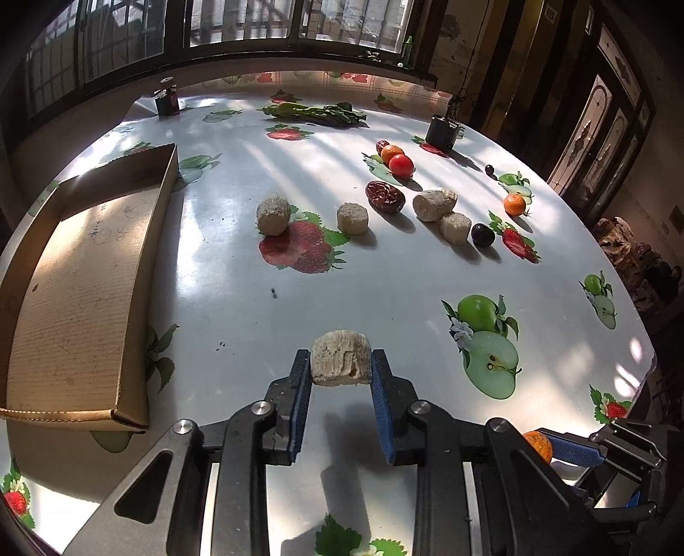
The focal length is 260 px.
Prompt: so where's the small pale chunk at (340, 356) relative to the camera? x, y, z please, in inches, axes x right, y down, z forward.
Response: (0.0, 1.1, 4.3)

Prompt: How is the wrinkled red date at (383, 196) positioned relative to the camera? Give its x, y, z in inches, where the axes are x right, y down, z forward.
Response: (1.6, -3.5, 9.4)

